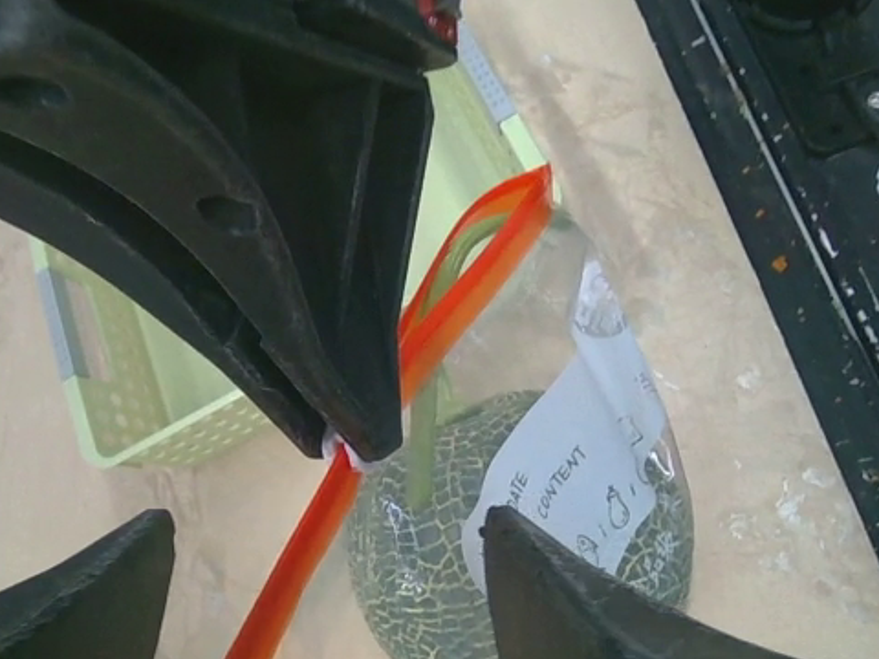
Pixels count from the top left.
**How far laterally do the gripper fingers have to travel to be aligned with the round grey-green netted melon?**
26 millimetres to the right.

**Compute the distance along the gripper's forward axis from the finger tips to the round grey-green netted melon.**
19 millimetres.

